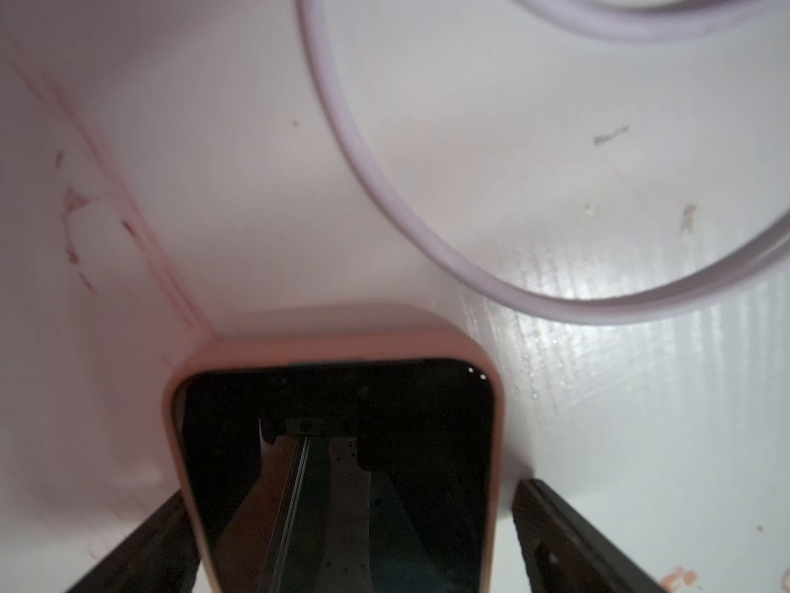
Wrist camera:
Q1. Exercise: find the lateral displacement from the fingertips to the phone seen at column 336, row 438. (in centimetres) Use signs: + is right.
A1. -0.6

Q2. Which way in the onboard image, up or down, gets the tool pointing at the phone seen at column 336, row 438?
A2. up

